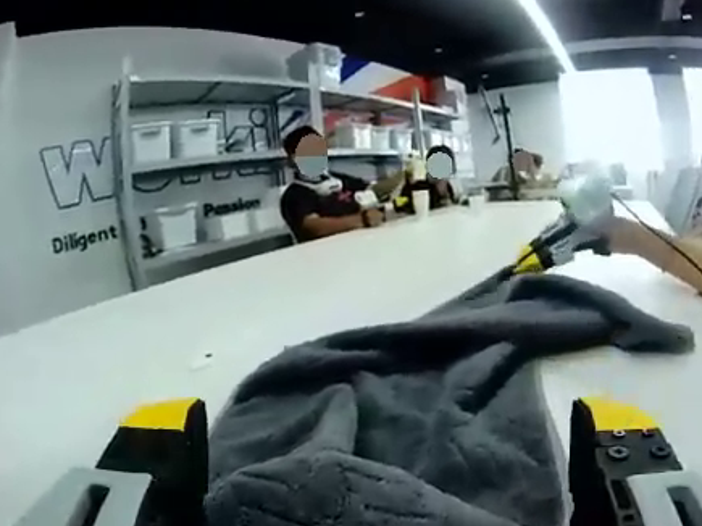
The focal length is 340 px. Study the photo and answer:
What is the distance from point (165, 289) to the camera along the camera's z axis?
809mm

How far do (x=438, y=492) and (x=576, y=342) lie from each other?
236 mm

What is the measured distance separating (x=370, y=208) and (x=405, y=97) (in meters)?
3.834

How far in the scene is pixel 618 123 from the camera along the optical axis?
12.265ft

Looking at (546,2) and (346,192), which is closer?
(346,192)

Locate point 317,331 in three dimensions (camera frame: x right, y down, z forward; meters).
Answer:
(-0.045, 0.089, 0.440)

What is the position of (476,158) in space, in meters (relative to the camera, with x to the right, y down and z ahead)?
(2.066, -1.734, 5.219)

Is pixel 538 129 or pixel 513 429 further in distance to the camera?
pixel 538 129

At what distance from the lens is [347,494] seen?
116 millimetres

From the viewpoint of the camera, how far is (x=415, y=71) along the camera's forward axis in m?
4.532

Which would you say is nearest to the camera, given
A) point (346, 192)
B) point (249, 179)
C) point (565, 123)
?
point (346, 192)

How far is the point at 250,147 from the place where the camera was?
2844mm

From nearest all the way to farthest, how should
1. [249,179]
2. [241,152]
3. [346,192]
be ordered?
[346,192], [241,152], [249,179]

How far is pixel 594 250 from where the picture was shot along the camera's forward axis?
406mm

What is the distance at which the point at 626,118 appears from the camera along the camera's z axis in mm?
3611

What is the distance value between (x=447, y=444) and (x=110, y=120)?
2.785m

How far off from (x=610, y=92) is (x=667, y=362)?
575.6 cm

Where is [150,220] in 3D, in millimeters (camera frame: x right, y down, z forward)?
(-1488, -301, 2206)

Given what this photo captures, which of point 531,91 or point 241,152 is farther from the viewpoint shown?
point 531,91

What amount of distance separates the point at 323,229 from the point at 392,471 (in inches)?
56.87

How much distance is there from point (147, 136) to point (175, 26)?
1377 millimetres

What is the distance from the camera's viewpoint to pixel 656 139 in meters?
3.338

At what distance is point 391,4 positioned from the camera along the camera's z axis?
260.0 centimetres
